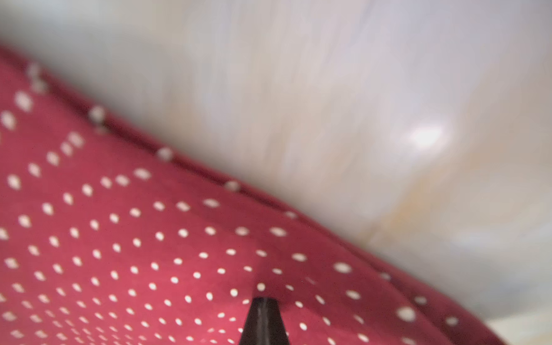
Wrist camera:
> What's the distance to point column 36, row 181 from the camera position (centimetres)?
approximately 7 centimetres
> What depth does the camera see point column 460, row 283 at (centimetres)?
approximately 7 centimetres
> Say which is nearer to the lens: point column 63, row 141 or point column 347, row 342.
point column 63, row 141
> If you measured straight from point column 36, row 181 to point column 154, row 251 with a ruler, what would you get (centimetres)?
approximately 5 centimetres
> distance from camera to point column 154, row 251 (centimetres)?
approximately 8 centimetres
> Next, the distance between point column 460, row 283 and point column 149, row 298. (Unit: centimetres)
approximately 13 centimetres
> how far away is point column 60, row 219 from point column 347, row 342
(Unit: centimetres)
approximately 13 centimetres
